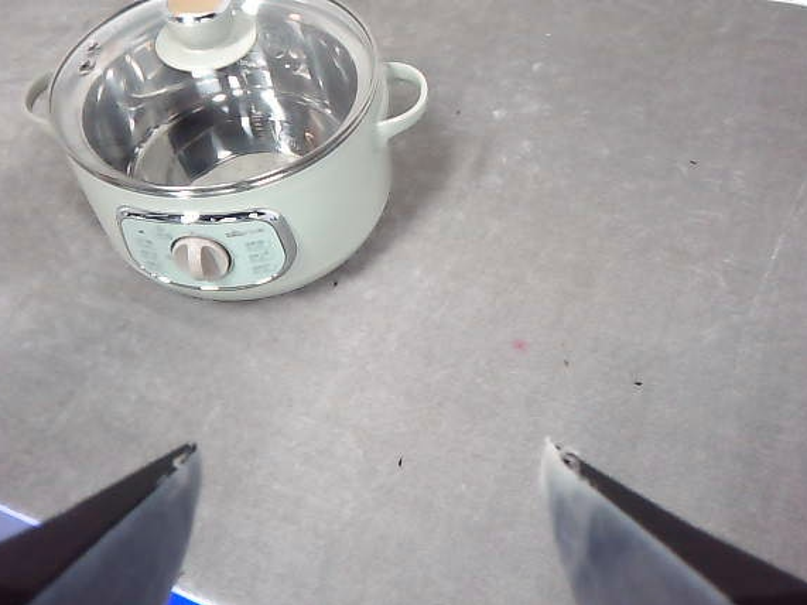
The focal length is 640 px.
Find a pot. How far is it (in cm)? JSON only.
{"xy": [222, 127], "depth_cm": 56.9}
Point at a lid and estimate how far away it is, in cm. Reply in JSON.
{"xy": [269, 81], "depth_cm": 54.6}
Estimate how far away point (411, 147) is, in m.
0.610
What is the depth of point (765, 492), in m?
0.424
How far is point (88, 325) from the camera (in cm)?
51.8
